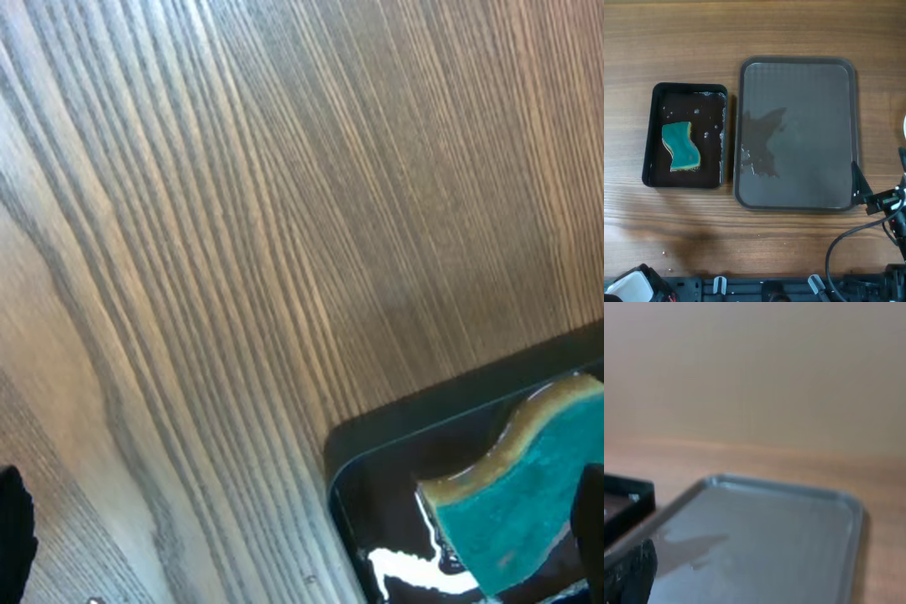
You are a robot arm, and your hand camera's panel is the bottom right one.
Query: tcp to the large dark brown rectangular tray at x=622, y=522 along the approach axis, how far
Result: Roughly 24.0 centimetres.
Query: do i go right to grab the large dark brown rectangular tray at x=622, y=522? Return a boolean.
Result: False
